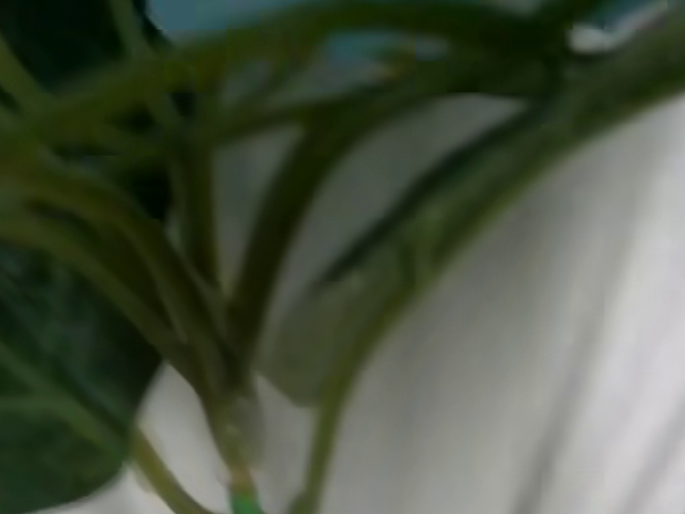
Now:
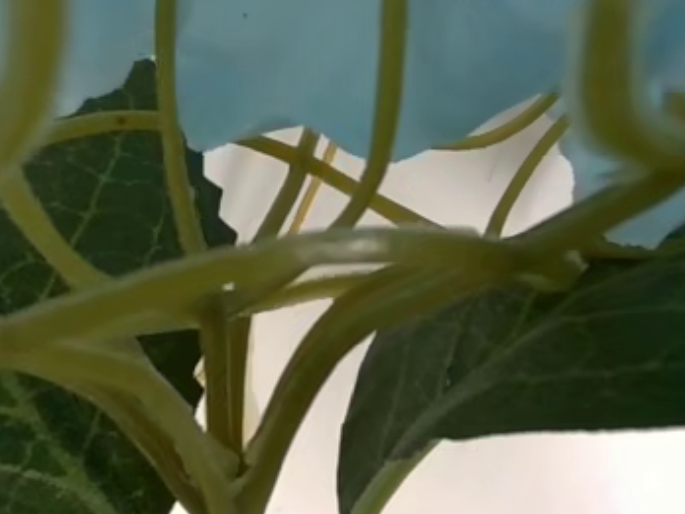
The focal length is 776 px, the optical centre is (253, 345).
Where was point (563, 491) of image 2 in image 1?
out of view
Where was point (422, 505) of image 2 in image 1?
out of view
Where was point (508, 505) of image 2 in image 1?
out of view
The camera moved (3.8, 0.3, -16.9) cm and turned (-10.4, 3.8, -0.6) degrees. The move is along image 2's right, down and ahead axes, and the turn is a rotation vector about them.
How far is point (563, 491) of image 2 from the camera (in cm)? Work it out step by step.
Same point in image 1: out of view, so can't triangulate
Estimated depth: about 37.9 cm
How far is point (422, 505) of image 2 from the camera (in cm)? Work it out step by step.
Same point in image 1: out of view, so can't triangulate
Estimated depth: about 35.5 cm
